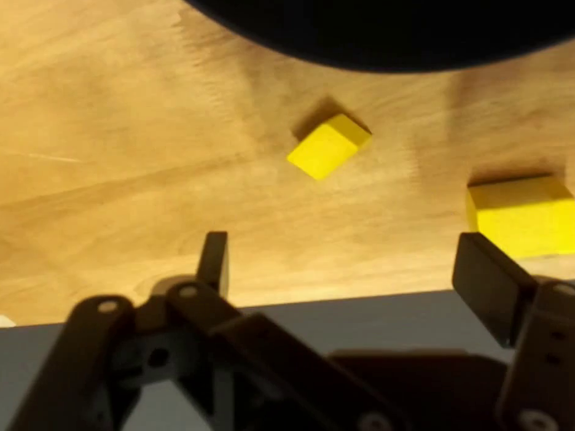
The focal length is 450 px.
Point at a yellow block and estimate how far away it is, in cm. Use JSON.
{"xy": [522, 212], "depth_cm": 20.4}
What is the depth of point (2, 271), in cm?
36.7
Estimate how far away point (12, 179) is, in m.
0.279
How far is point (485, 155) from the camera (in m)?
0.219
